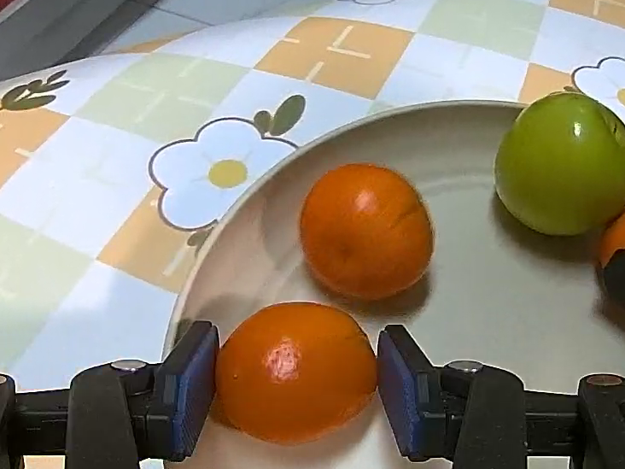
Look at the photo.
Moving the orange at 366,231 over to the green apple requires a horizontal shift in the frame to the right.
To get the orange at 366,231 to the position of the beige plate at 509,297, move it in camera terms 4.9 cm right, 2.3 cm down and 2.3 cm forward.
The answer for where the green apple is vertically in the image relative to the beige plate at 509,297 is up.
